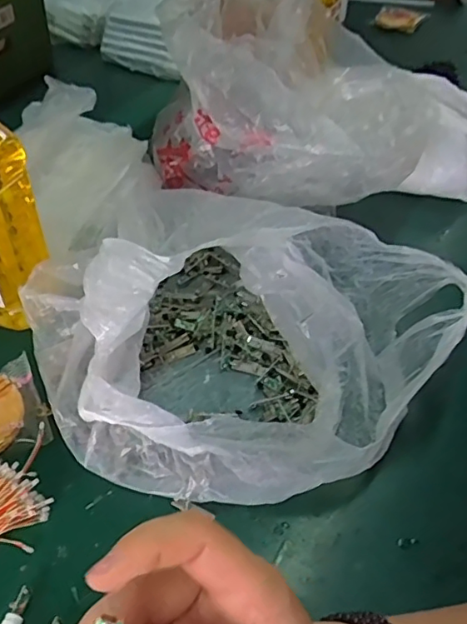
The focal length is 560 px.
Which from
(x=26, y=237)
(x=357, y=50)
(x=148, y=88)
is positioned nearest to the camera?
(x=26, y=237)

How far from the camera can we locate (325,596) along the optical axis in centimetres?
34.6

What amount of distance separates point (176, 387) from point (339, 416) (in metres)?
0.136

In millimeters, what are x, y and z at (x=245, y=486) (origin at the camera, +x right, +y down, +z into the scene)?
(9, 123, 386)

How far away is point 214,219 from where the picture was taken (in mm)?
497

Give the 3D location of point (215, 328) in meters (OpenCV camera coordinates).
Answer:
(-0.017, 0.016, 0.511)

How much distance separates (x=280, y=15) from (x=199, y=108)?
14.2cm

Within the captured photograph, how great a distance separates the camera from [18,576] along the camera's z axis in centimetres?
34.5

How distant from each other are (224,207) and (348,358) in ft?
0.591

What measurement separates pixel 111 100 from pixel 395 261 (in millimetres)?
676

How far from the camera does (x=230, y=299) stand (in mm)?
551

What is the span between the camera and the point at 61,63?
3.503 feet

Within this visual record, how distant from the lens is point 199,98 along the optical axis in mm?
591

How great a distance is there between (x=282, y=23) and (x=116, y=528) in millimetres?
541

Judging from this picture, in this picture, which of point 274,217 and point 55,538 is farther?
point 274,217

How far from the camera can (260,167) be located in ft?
1.948

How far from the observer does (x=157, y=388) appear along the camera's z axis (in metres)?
0.469

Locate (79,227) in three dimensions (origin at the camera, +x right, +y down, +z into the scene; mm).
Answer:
(-153, -82, 565)

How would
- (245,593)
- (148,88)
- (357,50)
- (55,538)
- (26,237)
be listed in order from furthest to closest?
(148,88) → (357,50) → (26,237) → (55,538) → (245,593)

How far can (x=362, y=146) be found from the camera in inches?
21.82

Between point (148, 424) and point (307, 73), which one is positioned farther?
point (307, 73)

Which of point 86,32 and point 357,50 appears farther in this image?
point 86,32

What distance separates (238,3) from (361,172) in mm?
244
